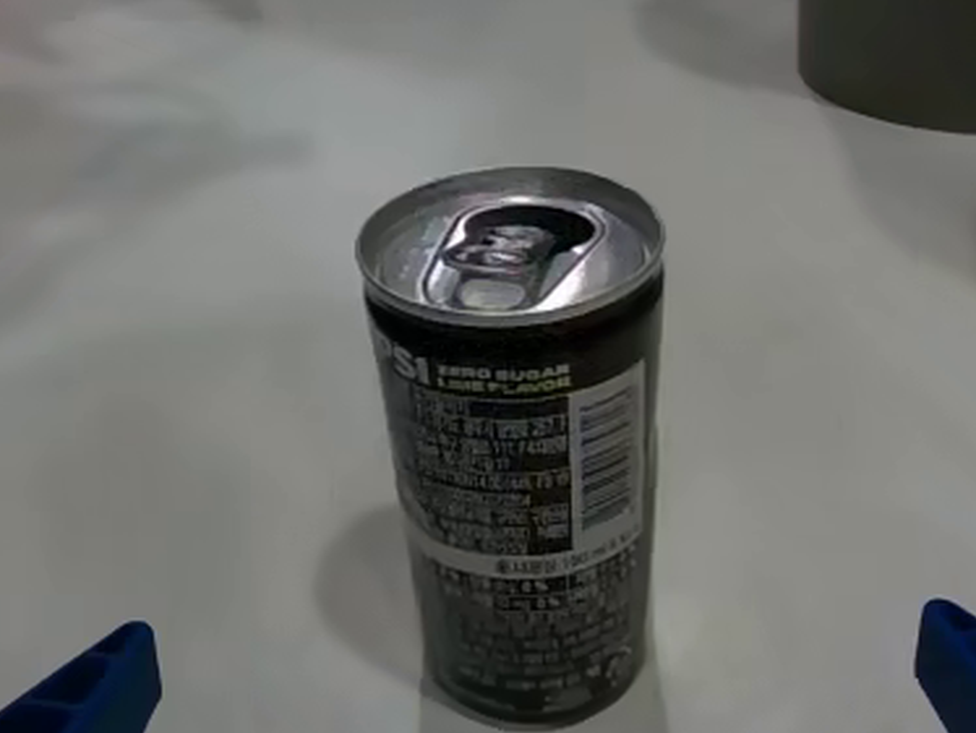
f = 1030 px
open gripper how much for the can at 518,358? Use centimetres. approximately 4.5cm
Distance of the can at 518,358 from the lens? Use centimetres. approximately 15.4cm
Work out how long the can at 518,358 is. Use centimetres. approximately 10.8cm
